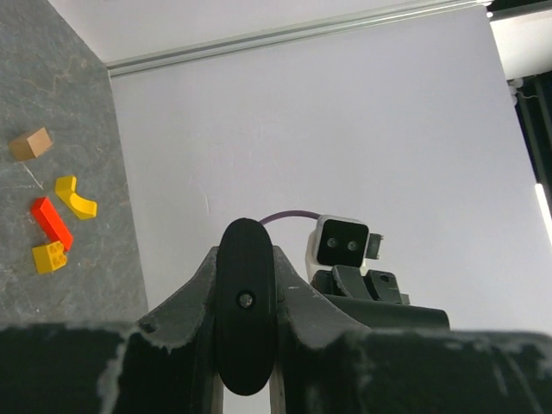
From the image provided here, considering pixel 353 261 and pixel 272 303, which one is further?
pixel 353 261

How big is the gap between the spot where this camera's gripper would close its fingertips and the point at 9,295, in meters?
0.350

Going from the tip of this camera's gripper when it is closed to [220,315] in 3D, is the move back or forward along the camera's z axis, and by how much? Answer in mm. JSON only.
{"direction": "back", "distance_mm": 61}

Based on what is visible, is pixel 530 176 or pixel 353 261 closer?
pixel 353 261

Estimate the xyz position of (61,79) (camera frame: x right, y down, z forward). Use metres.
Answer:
(-0.349, -0.207, 0.580)

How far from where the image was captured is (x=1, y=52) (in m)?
0.431

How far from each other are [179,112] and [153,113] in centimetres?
6.4

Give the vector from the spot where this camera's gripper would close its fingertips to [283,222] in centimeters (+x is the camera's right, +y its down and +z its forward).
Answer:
(2.7, 1.8, 71.2)

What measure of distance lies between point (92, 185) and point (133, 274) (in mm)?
213

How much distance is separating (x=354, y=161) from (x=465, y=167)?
25.3 centimetres

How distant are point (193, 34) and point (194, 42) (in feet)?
0.103

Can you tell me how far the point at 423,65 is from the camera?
2.960 feet

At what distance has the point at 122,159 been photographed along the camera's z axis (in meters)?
0.806

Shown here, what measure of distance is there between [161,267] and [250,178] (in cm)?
28.8

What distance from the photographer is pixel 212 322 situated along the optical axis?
0.305ft

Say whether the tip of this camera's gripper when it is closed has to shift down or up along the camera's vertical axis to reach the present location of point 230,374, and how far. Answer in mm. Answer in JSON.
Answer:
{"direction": "down", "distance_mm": 20}

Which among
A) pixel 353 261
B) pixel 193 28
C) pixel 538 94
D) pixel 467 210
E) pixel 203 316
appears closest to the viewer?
pixel 203 316

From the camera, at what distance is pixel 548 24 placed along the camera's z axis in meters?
1.555

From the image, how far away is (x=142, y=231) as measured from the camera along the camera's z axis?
32.69 inches

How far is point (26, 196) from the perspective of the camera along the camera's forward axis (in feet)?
1.407

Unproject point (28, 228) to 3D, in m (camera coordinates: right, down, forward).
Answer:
(-0.293, 0.025, 0.419)

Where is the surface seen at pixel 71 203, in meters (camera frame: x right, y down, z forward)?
(-0.296, -0.004, 0.517)

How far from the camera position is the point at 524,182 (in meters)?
0.884

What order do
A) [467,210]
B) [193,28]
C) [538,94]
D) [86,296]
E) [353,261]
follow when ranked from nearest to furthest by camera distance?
1. [353,261]
2. [86,296]
3. [193,28]
4. [467,210]
5. [538,94]

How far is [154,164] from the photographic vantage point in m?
0.856

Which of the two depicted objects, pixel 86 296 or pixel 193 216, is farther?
pixel 193 216

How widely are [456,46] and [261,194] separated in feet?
1.916
